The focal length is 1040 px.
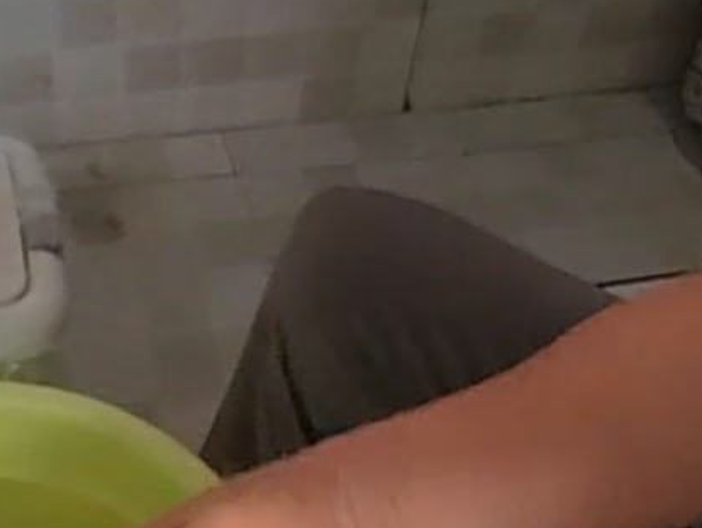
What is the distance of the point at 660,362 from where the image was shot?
38.5 centimetres

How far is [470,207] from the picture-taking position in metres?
1.276

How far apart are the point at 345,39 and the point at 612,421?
3.053ft

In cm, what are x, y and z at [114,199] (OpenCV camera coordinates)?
(-27.2, -7.4, 117.5)

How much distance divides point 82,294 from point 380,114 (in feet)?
1.518

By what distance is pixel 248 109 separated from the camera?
126.9 centimetres

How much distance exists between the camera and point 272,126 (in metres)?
1.298

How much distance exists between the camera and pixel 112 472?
636mm

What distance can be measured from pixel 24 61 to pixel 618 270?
2.313ft

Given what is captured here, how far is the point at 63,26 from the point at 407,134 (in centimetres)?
47.7

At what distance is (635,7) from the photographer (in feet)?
4.314

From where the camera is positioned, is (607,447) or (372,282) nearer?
(607,447)

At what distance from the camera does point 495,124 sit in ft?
4.573

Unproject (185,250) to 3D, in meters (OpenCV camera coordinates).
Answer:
(-0.185, -0.015, 1.155)

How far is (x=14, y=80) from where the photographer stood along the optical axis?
114.4cm

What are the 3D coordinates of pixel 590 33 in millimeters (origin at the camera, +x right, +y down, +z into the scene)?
(302, -294, 1334)

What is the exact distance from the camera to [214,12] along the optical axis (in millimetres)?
1155

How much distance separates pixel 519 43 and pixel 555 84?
0.084 meters

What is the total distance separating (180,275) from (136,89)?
0.777 feet
